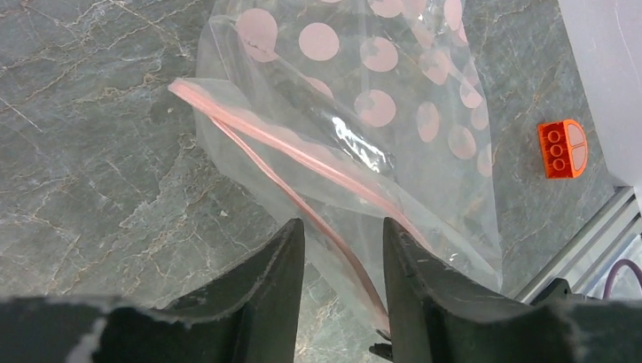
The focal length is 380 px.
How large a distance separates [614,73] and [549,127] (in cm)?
14.8

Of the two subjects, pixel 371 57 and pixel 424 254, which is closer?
pixel 424 254

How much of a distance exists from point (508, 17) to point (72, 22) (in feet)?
1.307

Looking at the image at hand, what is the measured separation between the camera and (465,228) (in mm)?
360

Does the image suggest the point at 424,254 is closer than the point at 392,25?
Yes

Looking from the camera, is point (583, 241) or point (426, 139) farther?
point (583, 241)

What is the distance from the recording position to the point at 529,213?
408 millimetres

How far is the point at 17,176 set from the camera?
21.7 centimetres

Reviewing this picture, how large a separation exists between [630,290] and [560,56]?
0.340 metres

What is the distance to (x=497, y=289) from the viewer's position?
37.9cm

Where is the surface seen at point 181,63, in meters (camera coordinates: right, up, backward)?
(-0.090, 0.077, -0.255)

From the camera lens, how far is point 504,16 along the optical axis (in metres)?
0.399

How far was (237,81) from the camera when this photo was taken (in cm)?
26.8

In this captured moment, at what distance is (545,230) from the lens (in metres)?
0.419

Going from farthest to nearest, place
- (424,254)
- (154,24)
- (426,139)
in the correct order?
(426,139), (154,24), (424,254)

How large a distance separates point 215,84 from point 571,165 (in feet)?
1.215

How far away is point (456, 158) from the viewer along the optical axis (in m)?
0.357

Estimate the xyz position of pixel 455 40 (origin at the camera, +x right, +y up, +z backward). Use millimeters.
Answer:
(130, 137, -362)

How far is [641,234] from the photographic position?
0.518 m

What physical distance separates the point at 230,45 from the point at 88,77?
3.45 inches

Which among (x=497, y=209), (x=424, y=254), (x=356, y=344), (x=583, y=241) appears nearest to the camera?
(x=424, y=254)

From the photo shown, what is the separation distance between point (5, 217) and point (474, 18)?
0.409 metres

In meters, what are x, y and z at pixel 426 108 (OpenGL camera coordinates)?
(0.097, 0.066, -0.342)
